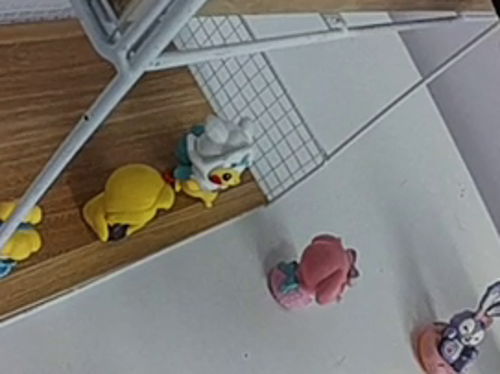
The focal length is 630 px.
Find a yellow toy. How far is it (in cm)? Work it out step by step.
Position in the image: (139, 192)
Opposite edges: (109, 176), (144, 226)
Size in the image = √((144 − 109)² + (226 − 176)²) = 61 px
Physical size ≈ 3.5 cm
Depth = focal length × physical size ÷ size in the image = 630 × 3.5 ÷ 61 = 36.1 cm
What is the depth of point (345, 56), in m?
0.743
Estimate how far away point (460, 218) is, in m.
0.724
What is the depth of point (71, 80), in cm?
42.6
